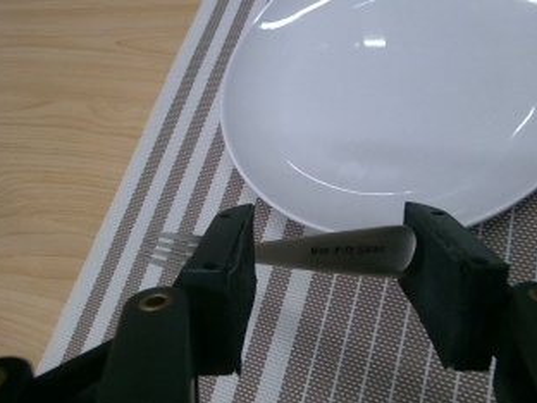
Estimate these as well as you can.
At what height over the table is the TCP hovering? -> 85 millimetres
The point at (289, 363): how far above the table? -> 0 millimetres
